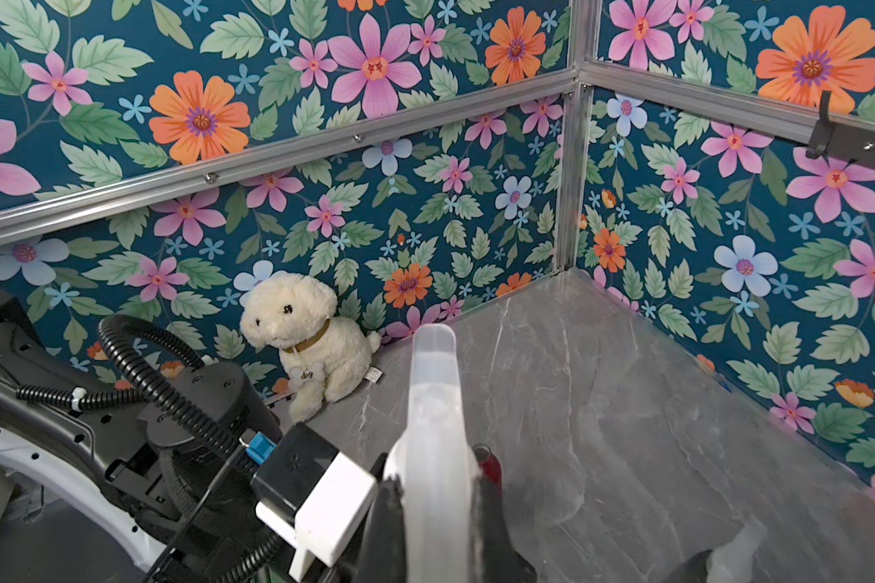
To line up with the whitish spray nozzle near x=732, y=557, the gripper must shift right.
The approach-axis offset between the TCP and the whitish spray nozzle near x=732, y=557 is 6.1 inches.
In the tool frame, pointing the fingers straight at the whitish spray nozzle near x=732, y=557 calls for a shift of 9.7 inches to the right and 10.6 inches down.
